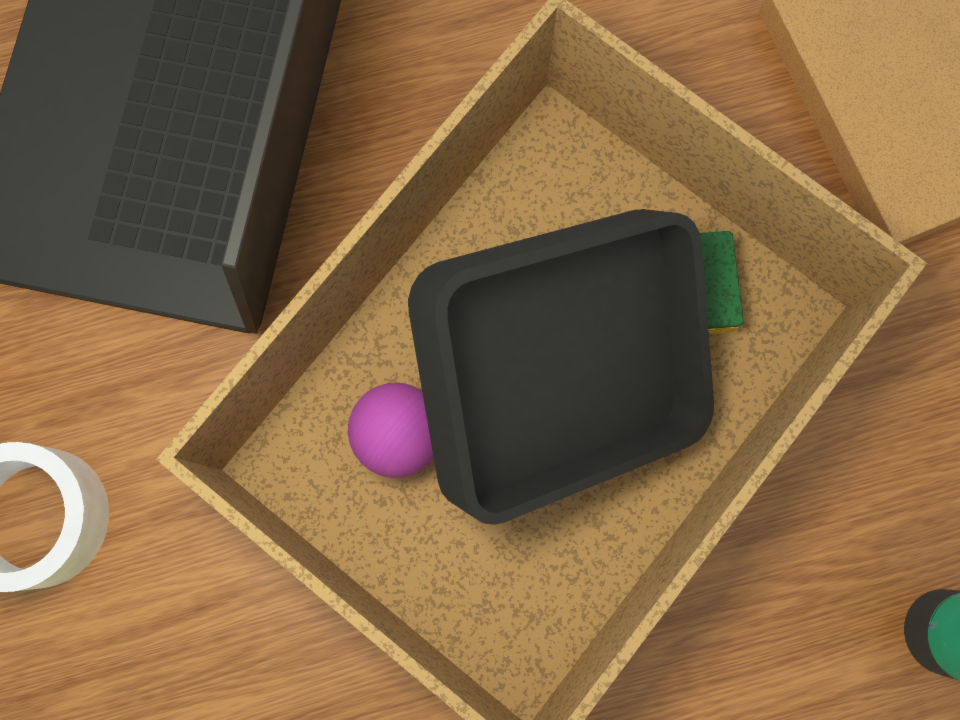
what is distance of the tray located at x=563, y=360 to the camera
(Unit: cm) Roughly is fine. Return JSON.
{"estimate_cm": 68}
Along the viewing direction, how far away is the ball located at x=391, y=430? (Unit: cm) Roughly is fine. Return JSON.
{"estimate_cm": 68}
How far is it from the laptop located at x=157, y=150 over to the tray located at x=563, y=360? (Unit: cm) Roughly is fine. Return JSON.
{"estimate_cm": 35}
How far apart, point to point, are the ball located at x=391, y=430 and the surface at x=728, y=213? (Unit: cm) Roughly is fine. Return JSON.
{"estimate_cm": 30}
